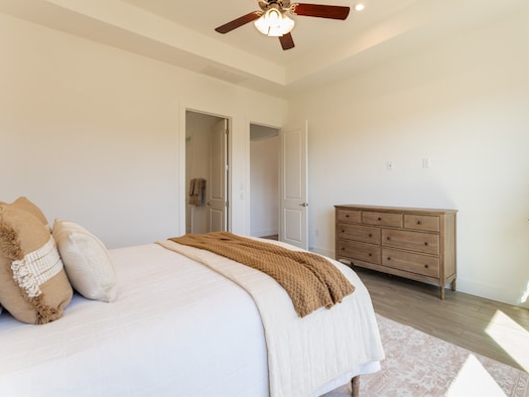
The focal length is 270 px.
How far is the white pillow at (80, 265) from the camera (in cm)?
108.4
